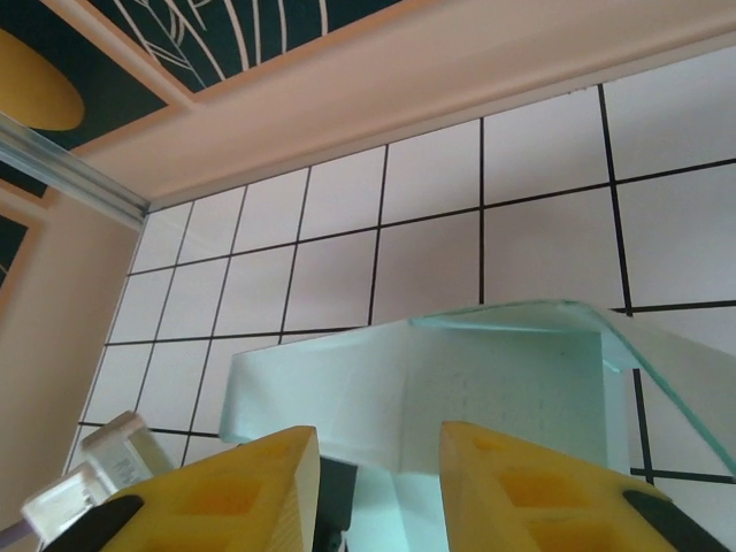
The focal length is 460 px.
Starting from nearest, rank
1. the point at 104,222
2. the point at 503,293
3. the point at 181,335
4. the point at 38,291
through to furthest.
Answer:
1. the point at 503,293
2. the point at 181,335
3. the point at 38,291
4. the point at 104,222

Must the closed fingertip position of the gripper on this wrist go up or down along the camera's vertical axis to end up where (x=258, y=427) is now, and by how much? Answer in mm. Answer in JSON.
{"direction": "down", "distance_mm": 26}

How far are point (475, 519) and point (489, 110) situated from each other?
16.40 inches

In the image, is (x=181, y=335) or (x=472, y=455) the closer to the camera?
(x=472, y=455)

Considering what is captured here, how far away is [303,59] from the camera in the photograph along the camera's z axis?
16.93 inches

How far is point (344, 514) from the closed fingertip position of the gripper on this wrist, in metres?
0.157

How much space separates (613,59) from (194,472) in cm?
43.8

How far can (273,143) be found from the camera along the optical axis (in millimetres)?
549

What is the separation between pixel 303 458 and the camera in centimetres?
7.8

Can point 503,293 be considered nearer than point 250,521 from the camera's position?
No

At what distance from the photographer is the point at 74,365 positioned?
0.616 m

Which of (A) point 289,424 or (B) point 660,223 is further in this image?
(B) point 660,223

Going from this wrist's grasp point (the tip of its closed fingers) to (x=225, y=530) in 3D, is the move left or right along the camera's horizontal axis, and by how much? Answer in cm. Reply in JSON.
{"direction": "left", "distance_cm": 2.0}

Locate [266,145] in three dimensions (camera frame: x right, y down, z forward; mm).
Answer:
(-124, -165, 553)

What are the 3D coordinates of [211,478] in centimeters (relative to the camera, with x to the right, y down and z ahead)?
(-2.5, 3.1, 7.1)

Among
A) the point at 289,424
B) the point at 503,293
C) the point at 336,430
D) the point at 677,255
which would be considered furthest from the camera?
the point at 503,293

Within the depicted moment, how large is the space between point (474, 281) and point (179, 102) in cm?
38.4

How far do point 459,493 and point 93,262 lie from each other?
2.376 ft

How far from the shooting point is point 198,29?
413 mm

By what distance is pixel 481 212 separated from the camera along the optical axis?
1.263 feet

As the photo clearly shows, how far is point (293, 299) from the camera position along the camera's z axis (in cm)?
45.6

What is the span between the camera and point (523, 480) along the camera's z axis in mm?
71

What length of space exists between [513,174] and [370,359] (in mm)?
297

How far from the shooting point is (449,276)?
14.86 inches

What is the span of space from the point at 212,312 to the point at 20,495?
333 mm

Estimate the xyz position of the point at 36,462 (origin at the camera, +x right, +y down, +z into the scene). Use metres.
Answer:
(-0.414, 0.227, 0.562)

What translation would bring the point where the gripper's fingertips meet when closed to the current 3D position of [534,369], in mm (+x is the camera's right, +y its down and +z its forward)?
(57, -3, 68)
